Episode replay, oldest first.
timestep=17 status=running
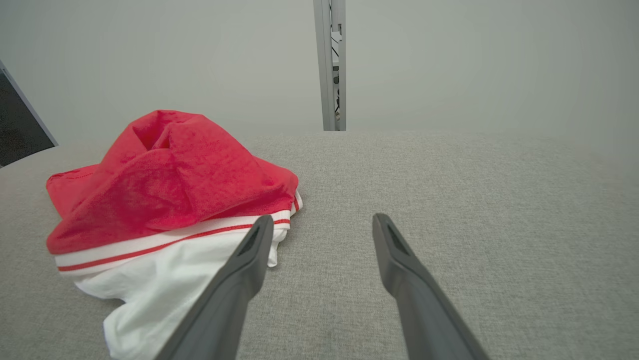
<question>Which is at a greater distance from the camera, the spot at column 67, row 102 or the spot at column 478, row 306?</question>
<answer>The spot at column 67, row 102</answer>
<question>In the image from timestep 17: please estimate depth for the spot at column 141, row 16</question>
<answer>~58.4 cm</answer>
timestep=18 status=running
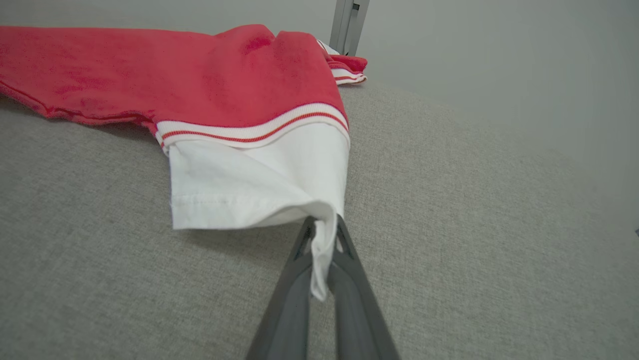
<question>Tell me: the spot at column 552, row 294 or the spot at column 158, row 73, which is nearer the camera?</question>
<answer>The spot at column 552, row 294</answer>
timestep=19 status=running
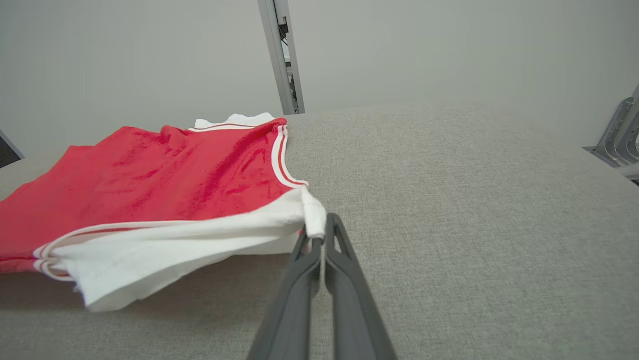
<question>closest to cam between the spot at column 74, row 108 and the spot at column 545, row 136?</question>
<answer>The spot at column 545, row 136</answer>
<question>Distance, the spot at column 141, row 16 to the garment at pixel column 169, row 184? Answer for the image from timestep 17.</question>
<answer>~68.2 cm</answer>
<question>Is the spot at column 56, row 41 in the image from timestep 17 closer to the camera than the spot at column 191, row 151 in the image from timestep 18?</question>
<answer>No</answer>
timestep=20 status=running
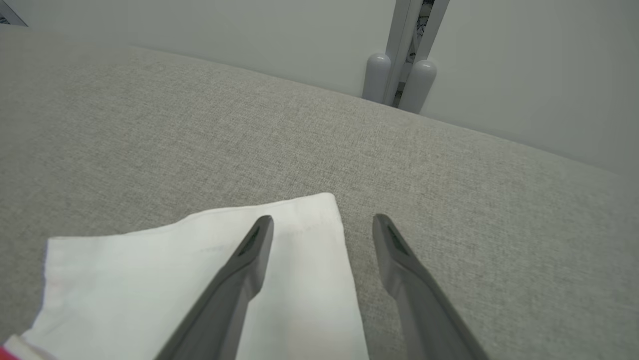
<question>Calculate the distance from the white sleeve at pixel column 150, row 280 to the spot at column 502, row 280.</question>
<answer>~16.6 cm</answer>
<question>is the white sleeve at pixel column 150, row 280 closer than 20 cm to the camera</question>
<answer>Yes</answer>
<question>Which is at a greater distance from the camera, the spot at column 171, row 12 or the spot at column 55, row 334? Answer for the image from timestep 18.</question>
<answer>The spot at column 171, row 12</answer>
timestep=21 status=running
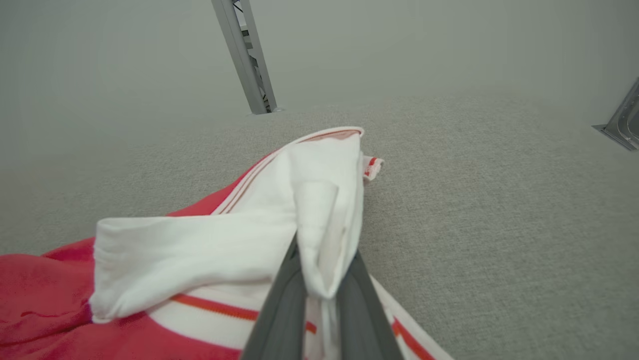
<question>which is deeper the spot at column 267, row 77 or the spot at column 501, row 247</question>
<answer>The spot at column 267, row 77</answer>
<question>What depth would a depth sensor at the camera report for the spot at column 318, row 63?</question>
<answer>~55.2 cm</answer>
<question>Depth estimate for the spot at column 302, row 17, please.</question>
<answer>~48.8 cm</answer>
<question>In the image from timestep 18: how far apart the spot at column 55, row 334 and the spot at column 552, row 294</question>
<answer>~27.4 cm</answer>
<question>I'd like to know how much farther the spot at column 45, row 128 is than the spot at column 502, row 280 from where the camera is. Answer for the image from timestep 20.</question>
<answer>~5.4 cm</answer>
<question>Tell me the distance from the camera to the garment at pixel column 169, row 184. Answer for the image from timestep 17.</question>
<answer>~18.1 cm</answer>
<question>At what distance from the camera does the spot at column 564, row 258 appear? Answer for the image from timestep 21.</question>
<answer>~14.2 cm</answer>
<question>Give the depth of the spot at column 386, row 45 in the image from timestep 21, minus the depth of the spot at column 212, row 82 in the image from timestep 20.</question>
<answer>32.8 cm</answer>
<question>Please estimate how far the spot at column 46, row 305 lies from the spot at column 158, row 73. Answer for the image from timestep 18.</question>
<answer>~17.7 cm</answer>
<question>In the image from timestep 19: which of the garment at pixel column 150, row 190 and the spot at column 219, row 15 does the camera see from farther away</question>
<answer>The spot at column 219, row 15</answer>
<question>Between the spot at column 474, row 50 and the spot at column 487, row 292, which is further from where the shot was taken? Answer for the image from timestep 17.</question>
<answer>The spot at column 474, row 50</answer>
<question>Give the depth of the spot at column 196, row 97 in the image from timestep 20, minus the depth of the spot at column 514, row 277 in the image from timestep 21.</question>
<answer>4.9 cm</answer>
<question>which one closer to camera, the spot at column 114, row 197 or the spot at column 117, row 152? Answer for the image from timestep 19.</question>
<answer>The spot at column 114, row 197</answer>
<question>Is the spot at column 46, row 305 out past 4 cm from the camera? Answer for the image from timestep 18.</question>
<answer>Yes</answer>
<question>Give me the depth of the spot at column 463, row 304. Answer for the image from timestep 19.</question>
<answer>~15.5 cm</answer>
